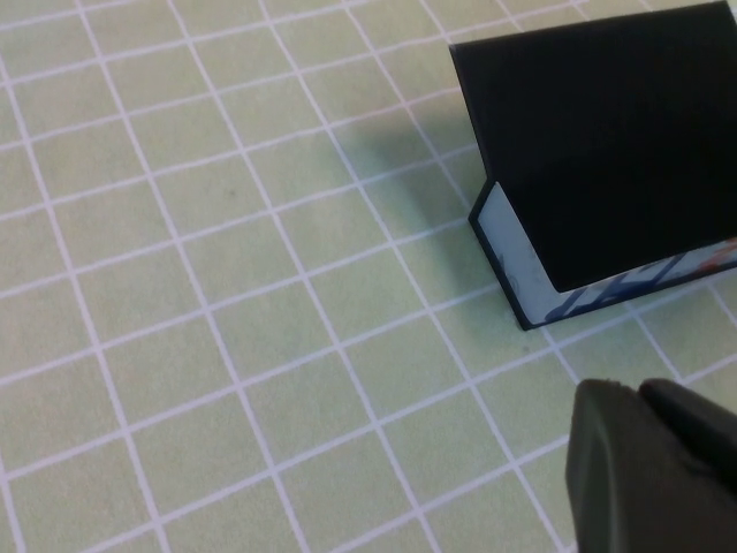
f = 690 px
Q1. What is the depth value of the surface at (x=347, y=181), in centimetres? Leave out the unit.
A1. 36.1

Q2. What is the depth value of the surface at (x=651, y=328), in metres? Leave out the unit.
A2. 0.339

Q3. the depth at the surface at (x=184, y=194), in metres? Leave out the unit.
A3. 0.347

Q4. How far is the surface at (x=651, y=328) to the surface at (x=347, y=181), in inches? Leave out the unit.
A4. 6.6

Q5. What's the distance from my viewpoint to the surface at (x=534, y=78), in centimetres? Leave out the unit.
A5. 32.8

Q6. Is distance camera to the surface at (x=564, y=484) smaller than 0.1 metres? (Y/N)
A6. N

